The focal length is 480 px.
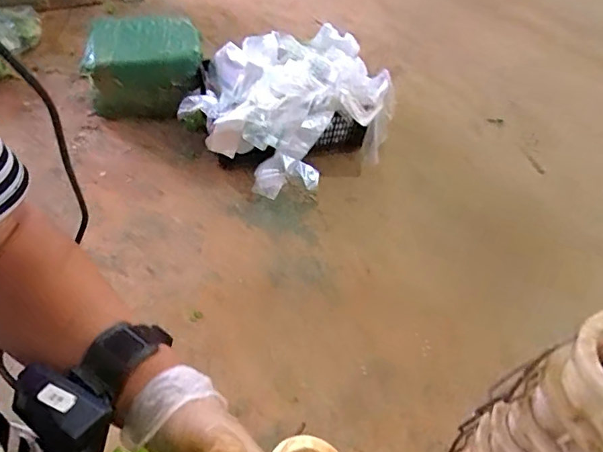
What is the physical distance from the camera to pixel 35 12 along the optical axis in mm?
2045

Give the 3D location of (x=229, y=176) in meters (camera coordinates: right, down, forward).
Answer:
(-0.260, -0.178, 1.732)

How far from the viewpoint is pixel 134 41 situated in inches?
68.50

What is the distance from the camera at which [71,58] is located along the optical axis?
2111mm

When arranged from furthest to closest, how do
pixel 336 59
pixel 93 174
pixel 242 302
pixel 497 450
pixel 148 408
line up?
pixel 336 59, pixel 93 174, pixel 242 302, pixel 497 450, pixel 148 408

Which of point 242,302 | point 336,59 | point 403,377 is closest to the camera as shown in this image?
point 403,377

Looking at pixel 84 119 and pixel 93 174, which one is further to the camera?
pixel 84 119

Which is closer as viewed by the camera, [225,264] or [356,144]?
[225,264]

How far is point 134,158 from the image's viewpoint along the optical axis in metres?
1.731

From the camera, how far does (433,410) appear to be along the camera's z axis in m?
1.291

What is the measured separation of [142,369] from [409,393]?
114.5 cm

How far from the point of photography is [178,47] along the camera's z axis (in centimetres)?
171.0

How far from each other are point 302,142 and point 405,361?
0.815 meters

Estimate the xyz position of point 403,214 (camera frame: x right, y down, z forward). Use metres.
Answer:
(0.387, -0.044, 1.865)

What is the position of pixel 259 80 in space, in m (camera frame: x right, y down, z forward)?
(-0.142, -0.489, 1.617)

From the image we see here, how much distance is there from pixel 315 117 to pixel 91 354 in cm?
146.4

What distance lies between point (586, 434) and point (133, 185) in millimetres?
1457

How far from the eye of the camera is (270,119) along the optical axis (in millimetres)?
1579

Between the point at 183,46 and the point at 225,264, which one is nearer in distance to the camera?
the point at 225,264

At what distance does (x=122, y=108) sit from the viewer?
1.765 metres

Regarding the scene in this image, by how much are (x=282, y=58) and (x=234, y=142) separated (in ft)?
1.229

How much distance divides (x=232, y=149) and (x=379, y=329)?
77.4cm

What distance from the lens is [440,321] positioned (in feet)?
4.917
